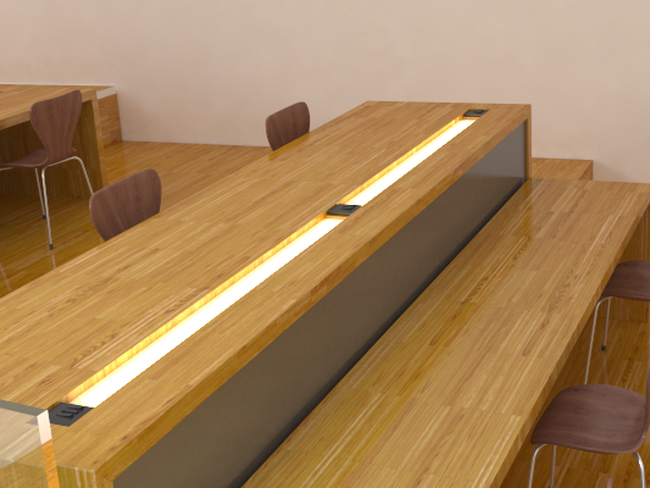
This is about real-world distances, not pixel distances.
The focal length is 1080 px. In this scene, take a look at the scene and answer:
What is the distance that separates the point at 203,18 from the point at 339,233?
4004 millimetres

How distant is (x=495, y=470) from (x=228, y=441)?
60 cm

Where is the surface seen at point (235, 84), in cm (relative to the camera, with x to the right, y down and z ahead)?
(-56, -101, 683)

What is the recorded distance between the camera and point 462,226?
3888 millimetres

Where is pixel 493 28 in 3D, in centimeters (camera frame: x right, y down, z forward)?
(94, -121, 604)

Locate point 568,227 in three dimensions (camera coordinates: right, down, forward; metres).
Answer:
(0.90, -0.06, 4.01)

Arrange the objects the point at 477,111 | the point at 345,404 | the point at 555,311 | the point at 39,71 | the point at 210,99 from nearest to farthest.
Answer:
the point at 345,404 < the point at 555,311 < the point at 477,111 < the point at 210,99 < the point at 39,71

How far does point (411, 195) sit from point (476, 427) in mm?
1008

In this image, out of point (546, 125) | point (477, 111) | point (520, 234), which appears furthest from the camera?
point (546, 125)

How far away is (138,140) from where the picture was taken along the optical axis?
23.8 feet

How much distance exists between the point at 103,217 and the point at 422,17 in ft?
10.9

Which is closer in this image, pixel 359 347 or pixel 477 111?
pixel 359 347

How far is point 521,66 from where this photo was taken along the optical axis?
19.8 feet

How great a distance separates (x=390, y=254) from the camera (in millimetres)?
3232

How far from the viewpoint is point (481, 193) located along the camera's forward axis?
160 inches

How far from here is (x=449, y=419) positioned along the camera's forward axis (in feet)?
8.74

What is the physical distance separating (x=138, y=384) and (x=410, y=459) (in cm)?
67

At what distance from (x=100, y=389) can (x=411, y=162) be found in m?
1.91

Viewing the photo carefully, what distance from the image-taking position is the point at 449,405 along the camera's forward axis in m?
2.73

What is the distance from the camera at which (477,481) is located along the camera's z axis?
7.82ft

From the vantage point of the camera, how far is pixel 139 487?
81.5 inches

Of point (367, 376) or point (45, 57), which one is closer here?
point (367, 376)

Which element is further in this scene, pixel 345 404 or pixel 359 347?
pixel 359 347
